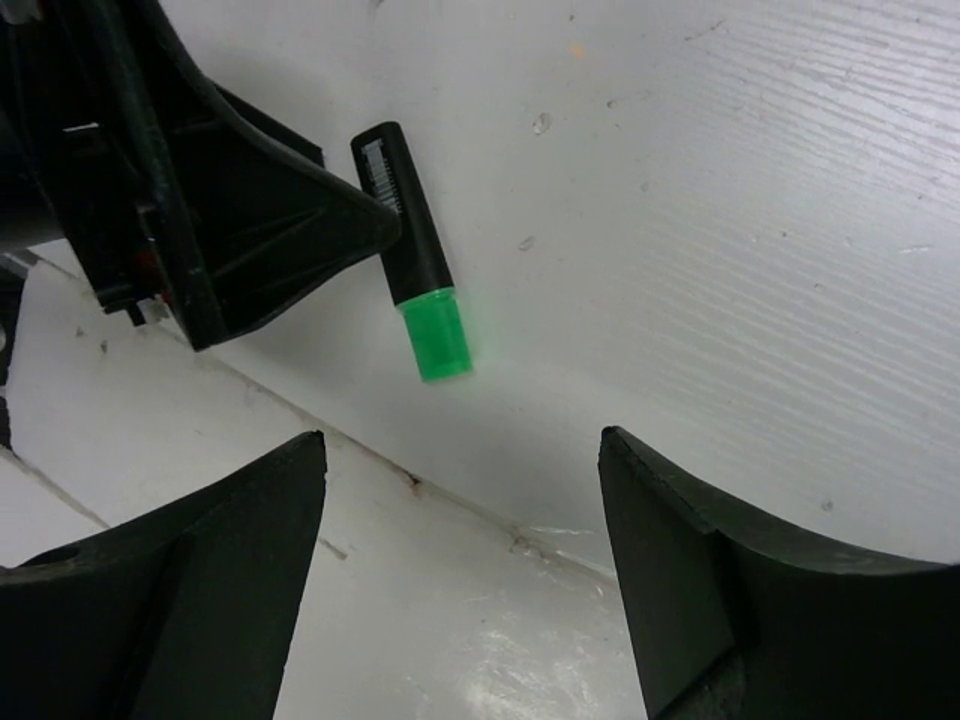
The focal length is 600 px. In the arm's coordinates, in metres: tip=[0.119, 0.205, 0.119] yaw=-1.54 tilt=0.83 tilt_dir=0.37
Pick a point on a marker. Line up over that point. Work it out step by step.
Marker: at (414, 263)
Spot straight below the gripper: (555, 386)
Error right in the picture ≈ -0.054 m
Error up in the picture ≈ 0.051 m
Picture right, in the arm's axes = (cos(yaw), sin(yaw)) = (cos(-1.54), sin(-1.54)) = (0.031, -1.000)
Picture up, in the arm's axes = (-sin(yaw), cos(yaw)) = (1.000, 0.031)
Move = error right × picture right + error up × picture up = -0.054 × (0.031, -1.000) + 0.051 × (1.000, 0.031) = (0.049, 0.056) m
Goal = tip + move = (0.119, 0.205) + (0.049, 0.056) = (0.168, 0.261) m
Distance to move = √(0.049² + 0.056²) = 0.074 m
Already lined up (within 0.02 m)? 0.074 ≥ 0.02, so no
